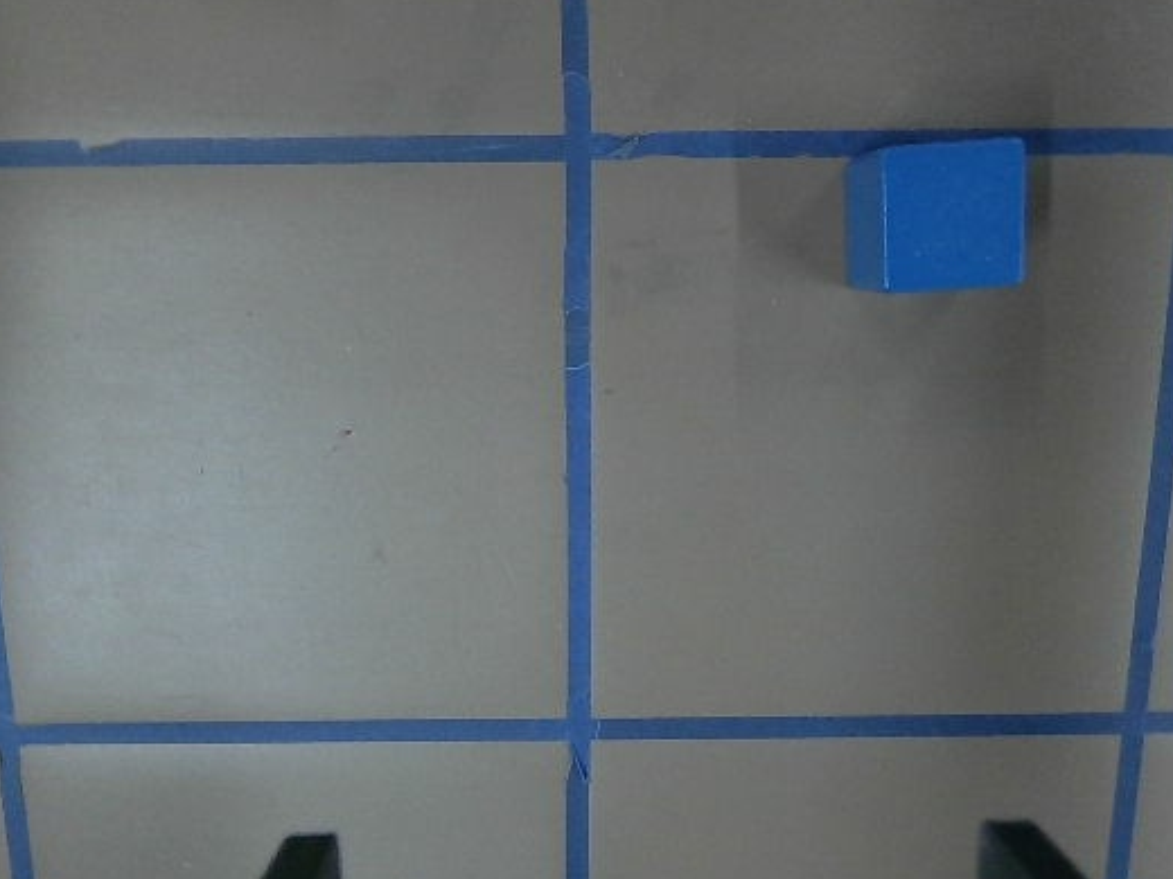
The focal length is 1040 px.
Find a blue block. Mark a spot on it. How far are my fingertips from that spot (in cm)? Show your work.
Where the fingertips would meet: at (654, 857), depth ≈ 16.0 cm
Blue block: at (935, 208), depth ≈ 35.7 cm
Ahead = object depth - fingertip depth = 35.7 - 16.0 = 19.7 cm
Right of the fingertips ≈ 10.9 cm
Down from the fingertips ≈ -14.9 cm
Distance = sqrt(ahead^2 + right^2 + down^2) = sqrt(19.7^2 + 10.9^2 + (-14.9)^2) = 27.0 cm
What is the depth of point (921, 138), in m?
0.401
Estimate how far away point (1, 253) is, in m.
0.407
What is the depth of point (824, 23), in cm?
39.2
